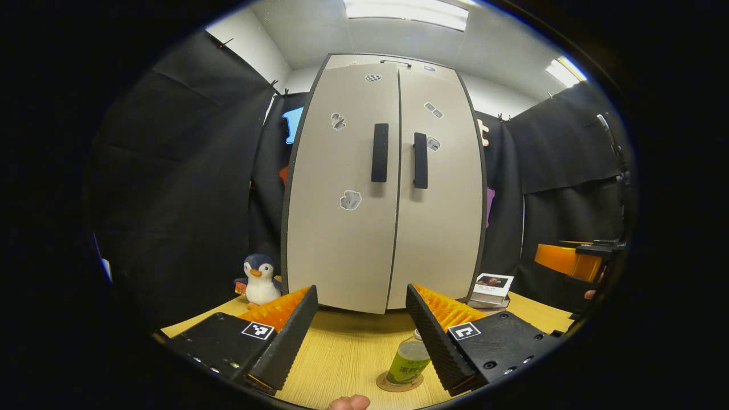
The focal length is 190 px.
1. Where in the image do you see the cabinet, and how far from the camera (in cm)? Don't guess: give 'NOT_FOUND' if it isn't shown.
(384, 188), 38.1cm
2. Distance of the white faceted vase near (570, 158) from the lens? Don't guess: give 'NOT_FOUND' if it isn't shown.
NOT_FOUND
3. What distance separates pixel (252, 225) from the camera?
94.0cm
